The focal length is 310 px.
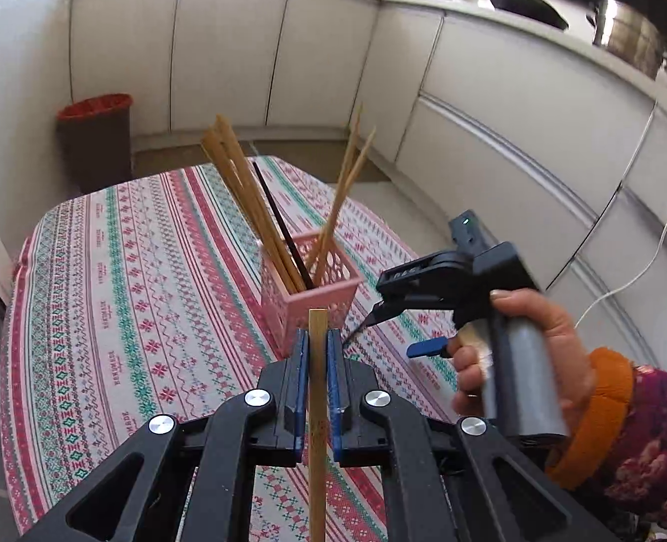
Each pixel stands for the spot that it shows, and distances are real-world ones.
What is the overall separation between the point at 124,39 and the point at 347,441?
1.248 metres

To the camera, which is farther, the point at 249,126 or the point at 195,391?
the point at 249,126

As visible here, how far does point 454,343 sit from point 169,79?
1210mm

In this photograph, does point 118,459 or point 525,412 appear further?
point 525,412

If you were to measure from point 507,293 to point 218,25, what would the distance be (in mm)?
1196

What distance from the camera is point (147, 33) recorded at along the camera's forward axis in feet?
2.219

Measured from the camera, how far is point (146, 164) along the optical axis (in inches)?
38.04

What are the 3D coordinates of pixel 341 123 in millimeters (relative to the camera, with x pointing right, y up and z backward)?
(45, 707, -1362)

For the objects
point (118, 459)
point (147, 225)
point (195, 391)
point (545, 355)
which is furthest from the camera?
point (147, 225)

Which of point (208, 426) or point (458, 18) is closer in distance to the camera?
point (208, 426)

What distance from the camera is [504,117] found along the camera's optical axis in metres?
0.690

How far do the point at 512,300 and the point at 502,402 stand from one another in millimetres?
67

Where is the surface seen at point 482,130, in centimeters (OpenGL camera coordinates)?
(44.7, 41.4, -77.0)

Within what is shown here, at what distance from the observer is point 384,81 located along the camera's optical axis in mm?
1077

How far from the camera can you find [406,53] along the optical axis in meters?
0.926

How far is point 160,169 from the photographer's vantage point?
0.961 meters

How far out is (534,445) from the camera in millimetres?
125

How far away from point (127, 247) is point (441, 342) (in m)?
0.419

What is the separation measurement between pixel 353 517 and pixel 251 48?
131.1 cm

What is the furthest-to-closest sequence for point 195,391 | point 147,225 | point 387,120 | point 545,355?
point 387,120
point 147,225
point 195,391
point 545,355

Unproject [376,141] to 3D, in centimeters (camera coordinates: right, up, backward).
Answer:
(18.8, 54.7, -122.3)

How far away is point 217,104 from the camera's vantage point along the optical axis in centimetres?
103.4

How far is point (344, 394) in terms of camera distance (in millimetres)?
85
